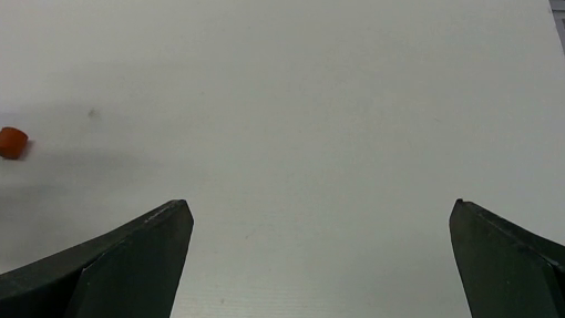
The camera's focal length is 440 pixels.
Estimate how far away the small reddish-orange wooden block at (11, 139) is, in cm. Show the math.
True size ~ 3.6 cm
Edges: (3, 157), (17, 129)
Size in pixels = sqrt((17 - 3)**2 + (157 - 129)**2) = 31 px
Depth = focal length * true size / size in pixels = 440 * 3.6 / 31 = 51.1 cm
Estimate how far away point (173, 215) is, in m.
0.134
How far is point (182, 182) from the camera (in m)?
0.498
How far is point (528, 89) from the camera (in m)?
0.548
